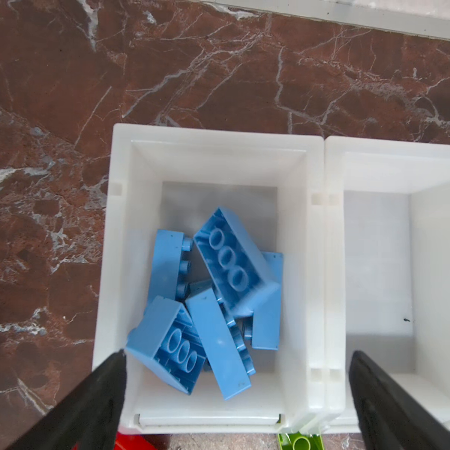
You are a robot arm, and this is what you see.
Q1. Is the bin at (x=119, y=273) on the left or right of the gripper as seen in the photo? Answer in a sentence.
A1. Measured against the claw, the bin at (x=119, y=273) lies left.

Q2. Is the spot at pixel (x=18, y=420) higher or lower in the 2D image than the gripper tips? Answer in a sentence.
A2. The spot at pixel (x=18, y=420) is lower in the 2D image.

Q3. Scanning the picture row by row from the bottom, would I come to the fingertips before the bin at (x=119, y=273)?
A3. Yes.

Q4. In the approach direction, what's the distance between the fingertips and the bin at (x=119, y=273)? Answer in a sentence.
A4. Only counting the approach direction, the bin at (x=119, y=273) is forward of the fingertip plane by 1.9 inches.

